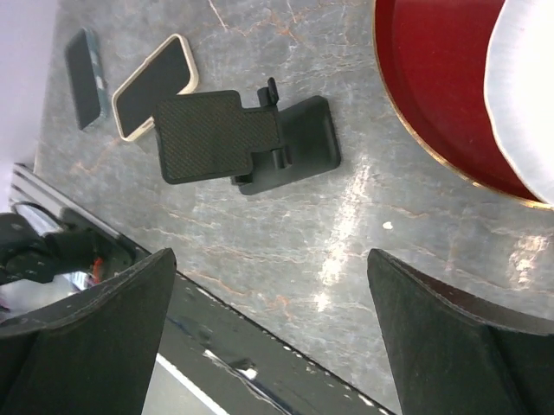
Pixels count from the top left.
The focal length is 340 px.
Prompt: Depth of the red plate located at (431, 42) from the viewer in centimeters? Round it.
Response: 26 centimetres.

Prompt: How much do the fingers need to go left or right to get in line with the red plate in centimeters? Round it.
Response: Right by 12 centimetres.

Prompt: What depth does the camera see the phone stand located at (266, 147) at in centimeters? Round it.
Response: 26 centimetres.

